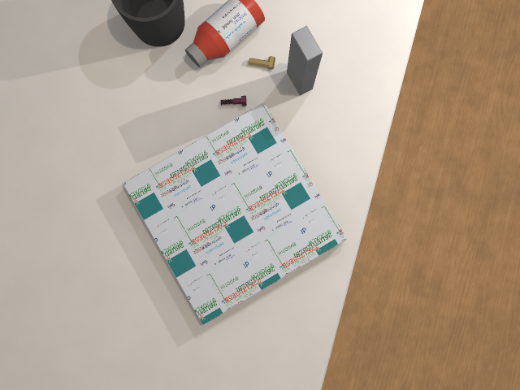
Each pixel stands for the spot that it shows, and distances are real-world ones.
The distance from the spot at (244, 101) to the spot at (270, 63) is 2.5 inches.
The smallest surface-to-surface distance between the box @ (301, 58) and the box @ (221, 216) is 1.9 inches.
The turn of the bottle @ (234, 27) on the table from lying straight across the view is 43°.
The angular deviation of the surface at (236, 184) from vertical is 90°.
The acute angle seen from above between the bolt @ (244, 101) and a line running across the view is 3°.
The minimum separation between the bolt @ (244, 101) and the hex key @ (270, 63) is 1.7 inches.
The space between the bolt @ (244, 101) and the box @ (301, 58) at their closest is 2.5 inches.
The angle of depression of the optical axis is 83°.
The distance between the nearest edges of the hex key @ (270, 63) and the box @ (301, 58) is 0.7 inches.
